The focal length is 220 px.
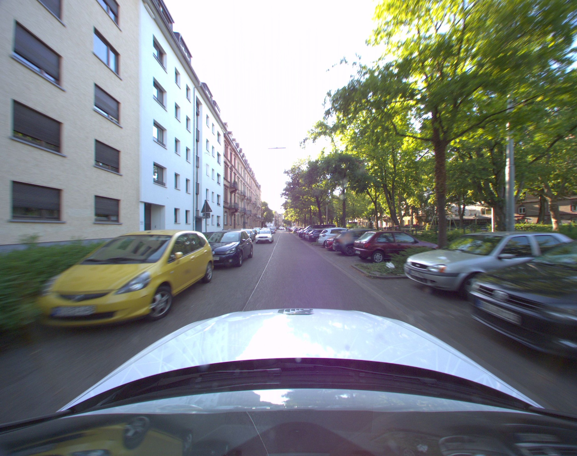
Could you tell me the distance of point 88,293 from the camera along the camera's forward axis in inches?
122

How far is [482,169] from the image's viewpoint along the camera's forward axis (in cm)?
1367

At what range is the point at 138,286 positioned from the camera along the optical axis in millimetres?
3545

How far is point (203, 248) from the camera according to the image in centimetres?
596

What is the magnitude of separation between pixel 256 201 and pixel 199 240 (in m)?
68.9

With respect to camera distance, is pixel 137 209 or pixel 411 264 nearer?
pixel 411 264

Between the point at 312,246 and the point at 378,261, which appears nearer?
the point at 378,261

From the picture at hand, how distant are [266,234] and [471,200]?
17575mm

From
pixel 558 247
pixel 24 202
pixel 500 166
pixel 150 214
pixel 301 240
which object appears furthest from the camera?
pixel 301 240

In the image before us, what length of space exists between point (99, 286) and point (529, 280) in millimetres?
5869

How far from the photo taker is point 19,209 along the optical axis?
311 inches

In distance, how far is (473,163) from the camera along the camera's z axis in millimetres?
13661

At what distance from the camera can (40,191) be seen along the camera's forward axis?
322 inches

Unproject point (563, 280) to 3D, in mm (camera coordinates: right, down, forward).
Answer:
(3094, 603, 2464)

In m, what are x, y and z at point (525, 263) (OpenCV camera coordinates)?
(3.49, 0.55, 3.24)

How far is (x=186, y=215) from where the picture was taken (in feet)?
69.2

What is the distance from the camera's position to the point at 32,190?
25.9 ft

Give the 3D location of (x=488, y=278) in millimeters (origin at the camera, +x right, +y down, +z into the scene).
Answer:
(2816, 734, 3097)

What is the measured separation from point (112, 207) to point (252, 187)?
57058mm

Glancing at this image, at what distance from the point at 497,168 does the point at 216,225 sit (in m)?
28.5

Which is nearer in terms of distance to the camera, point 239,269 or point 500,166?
point 239,269

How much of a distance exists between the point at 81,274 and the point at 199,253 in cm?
228

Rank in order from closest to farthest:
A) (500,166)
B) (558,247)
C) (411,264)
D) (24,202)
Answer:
(558,247) → (411,264) → (24,202) → (500,166)
